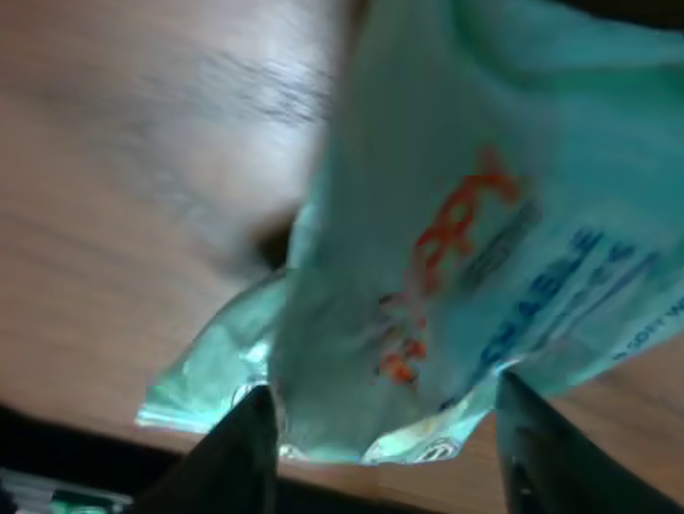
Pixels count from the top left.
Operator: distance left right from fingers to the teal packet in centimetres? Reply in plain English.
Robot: That's 3.5 centimetres to the right.
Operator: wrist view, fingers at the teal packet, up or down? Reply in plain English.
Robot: The gripper should go up.
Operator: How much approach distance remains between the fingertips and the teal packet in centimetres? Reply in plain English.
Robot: Approx. 0.6 centimetres.
